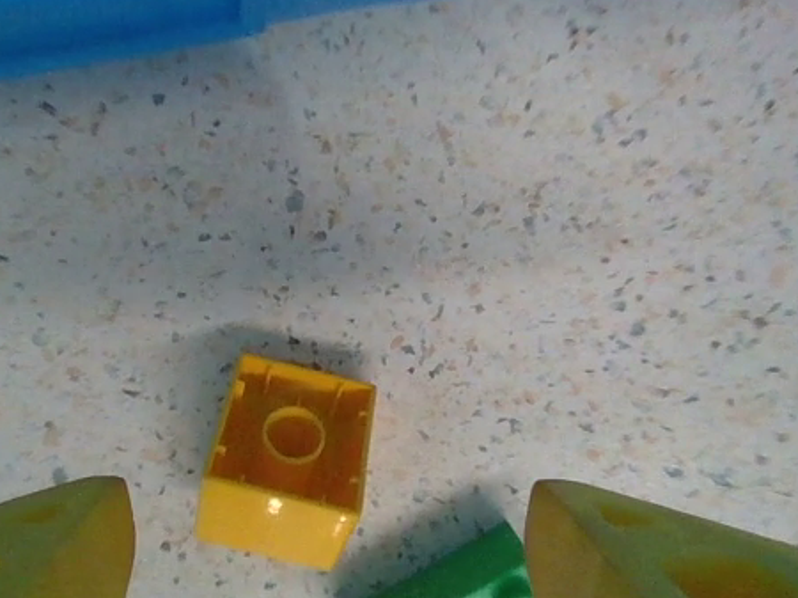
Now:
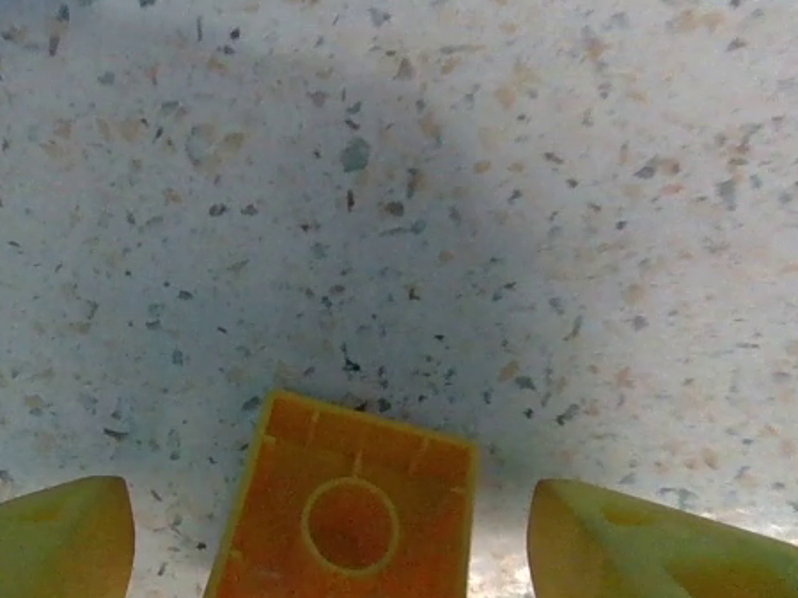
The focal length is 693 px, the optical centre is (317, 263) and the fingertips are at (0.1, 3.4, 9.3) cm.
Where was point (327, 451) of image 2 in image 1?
[278, 395]
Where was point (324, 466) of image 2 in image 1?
[276, 403]
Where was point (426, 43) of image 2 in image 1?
[339, 130]
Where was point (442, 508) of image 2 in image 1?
[352, 426]
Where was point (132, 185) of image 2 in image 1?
[146, 221]
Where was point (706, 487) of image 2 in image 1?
[527, 416]
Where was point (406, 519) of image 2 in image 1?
[330, 432]
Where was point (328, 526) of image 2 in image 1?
[280, 438]
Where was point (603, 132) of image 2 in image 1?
[451, 186]
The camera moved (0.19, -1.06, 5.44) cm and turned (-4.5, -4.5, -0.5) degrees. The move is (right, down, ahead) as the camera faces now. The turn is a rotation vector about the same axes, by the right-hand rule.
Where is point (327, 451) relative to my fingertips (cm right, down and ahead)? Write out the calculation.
Same point in image 1: (278, 395)
Lens distortion: small
With the camera's turn undone = (278, 395) rotated by (4.5, 4.5, 0.5) degrees = (332, 339)
Parallax in y = 339 − 451 = -112 px
Pixels from centre = 339 − 263 = 76 px
Depth = (focal length × move down − pixels from centre × move ahead) ÷ parallax = (693 × (-1.06) − 76 × 5.44) ÷ (-112) = (-734.58 − 413.44) ÷ (-112) = -1148.02 ÷ (-112) = 10.3 cm
Right of the camera = (x − centre x) × depth ÷ focal length = (327 − 317) × 10.3 ÷ 693 = 0.1 cm
Down from the camera = (y − centre y) × depth ÷ focal length = (451 − 263) × 10.3 ÷ 693 = 2.8 cm
Offset = (right, down, depth) − fingertips = (0.1, 2.8, 10.3) − (0.1, 3.4, 9.3) = (0.0, -0.6, 1.0) cm
Would closing now pinch that exact spot? maybe
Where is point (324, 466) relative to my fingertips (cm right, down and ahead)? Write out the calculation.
Same point in image 1: (276, 403)
Lens distortion: small
With the camera's turn undone = (276, 403) rotated by (4.5, 4.5, 0.5) degrees = (330, 347)
Parallax in y = 347 − 466 = -119 px
Pixels from centre = 347 − 263 = 84 px
Depth = (focal length × move down − pixels from centre × move ahead) ÷ parallax = (693 × (-1.06) − 84 × 5.44) ÷ (-119) = (-734.58 − 456.96) ÷ (-119) = -1191.54 ÷ (-119) = 10.0 cm
Right of the camera = (x − centre x) × depth ÷ focal length = (324 − 317) × 10.0 ÷ 693 = 0.1 cm
Down from the camera = (y − centre y) × depth ÷ focal length = (466 − 263) × 10.0 ÷ 693 = 2.9 cm
Offset = (right, down, depth) − fingertips = (0.1, 2.9, 10.0) − (0.1, 3.4, 9.3) = (0.0, -0.5, 0.7) cm
Would closing now pinch that exact spot? maybe
